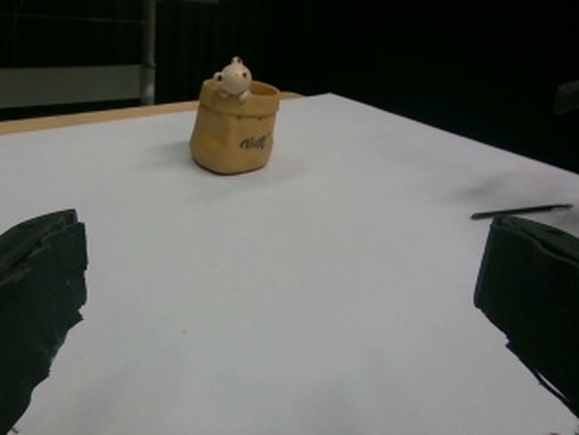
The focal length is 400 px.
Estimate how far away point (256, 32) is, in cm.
227.9
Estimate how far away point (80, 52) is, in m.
1.91
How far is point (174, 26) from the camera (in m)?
2.02
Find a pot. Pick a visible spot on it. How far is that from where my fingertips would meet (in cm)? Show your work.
Where the fingertips would meet: at (278, 236), depth ≈ 11.2 cm
Pot: at (235, 130), depth ≈ 36.8 cm
Forward = object depth - fingertip depth = 36.8 - 11.2 = 25.6 cm
Right of the fingertips ≈ -1.5 cm
Down from the fingertips ≈ -8.2 cm
Distance = √(forward² + right² + down²) = √(25.6² + (-1.5)² + (-8.2)²) = 26.9 cm
